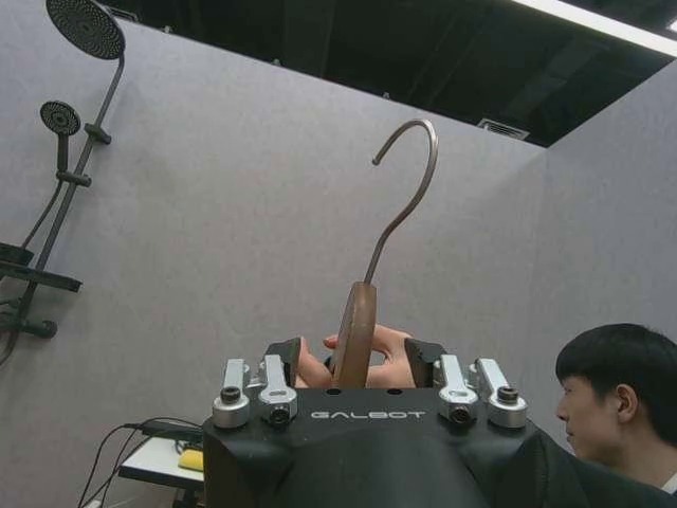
From where the picture was taken, the spot at <648, 88> is about 1.3 m away.
Looking at the spot at <499, 296> and the spot at <23, 429>, what sits nearer the lens is the spot at <23, 429>.
Compared with the spot at <139, 453>, the spot at <618, 157> is farther from the lens by 0.4 m.
The spot at <49, 140> lies at roughly 1.5 m from the camera.
